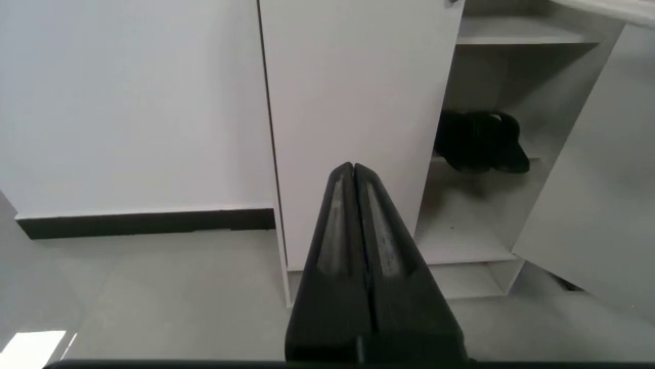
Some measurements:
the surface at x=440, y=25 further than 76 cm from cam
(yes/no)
No.
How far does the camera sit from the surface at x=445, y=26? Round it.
43 cm.
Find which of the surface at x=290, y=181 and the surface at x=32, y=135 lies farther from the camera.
The surface at x=32, y=135.
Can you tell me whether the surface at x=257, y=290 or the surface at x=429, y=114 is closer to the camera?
The surface at x=429, y=114.
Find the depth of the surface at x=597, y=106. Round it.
52 cm.
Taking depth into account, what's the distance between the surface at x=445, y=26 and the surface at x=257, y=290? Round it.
67 cm.
